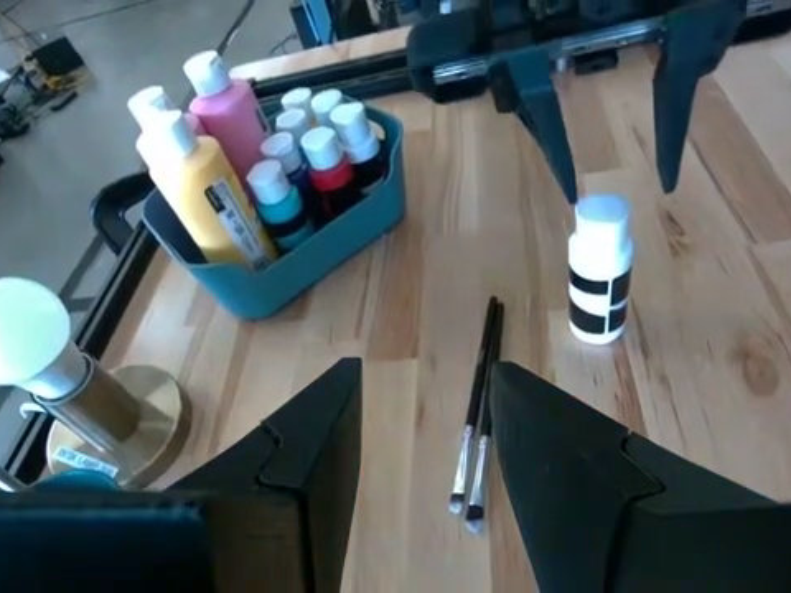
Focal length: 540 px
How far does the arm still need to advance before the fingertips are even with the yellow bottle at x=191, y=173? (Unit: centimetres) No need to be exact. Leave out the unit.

25

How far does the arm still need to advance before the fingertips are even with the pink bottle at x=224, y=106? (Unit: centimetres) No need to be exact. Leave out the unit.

31

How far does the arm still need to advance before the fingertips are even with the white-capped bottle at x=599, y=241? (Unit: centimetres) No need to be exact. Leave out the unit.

18

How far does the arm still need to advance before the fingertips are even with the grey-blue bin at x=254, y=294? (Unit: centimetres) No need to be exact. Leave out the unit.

28

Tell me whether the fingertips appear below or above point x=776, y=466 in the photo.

above

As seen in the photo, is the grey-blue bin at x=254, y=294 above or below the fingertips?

above

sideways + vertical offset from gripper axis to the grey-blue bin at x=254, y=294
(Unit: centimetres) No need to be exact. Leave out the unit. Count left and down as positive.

(+11, +8)

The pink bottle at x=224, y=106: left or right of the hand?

left

